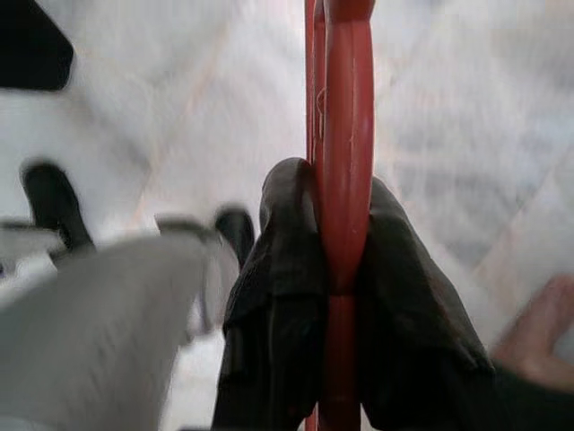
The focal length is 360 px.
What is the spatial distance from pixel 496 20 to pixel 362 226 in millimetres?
711

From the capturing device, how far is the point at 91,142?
619mm

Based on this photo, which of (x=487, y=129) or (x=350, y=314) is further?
(x=487, y=129)

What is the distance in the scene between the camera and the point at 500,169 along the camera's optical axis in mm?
634

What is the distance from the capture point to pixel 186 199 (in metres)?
0.632

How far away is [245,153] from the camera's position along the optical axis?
0.622 metres

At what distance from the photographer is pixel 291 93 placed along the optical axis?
0.610 m

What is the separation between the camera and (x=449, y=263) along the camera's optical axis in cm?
66.1

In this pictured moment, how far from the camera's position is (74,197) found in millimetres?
627

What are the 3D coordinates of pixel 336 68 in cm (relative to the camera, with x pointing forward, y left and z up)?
(6.0, -0.9, 2.4)

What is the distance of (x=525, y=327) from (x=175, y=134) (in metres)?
0.739

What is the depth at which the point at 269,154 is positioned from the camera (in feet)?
2.042

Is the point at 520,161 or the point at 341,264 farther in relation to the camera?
the point at 520,161

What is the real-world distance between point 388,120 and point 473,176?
18.2cm

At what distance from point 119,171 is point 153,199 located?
0.076 meters

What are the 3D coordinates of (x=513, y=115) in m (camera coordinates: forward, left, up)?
(0.620, -0.395, 0.170)

